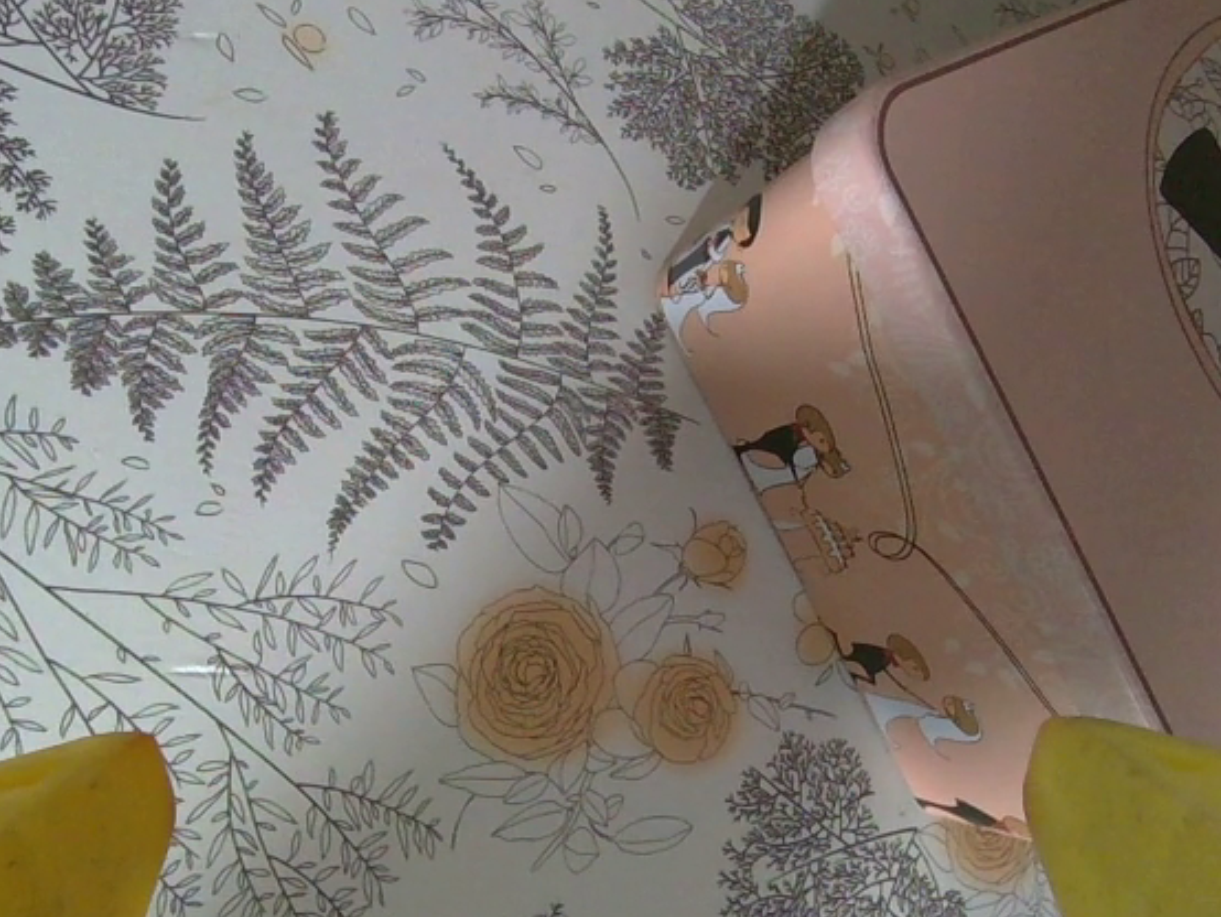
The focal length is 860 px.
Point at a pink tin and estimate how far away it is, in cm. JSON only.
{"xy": [981, 338], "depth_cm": 15.6}
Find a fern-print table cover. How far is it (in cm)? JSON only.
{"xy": [296, 455], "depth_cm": 18.8}
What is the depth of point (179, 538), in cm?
17.6
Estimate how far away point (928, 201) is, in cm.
15.6
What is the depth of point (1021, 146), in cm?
16.9
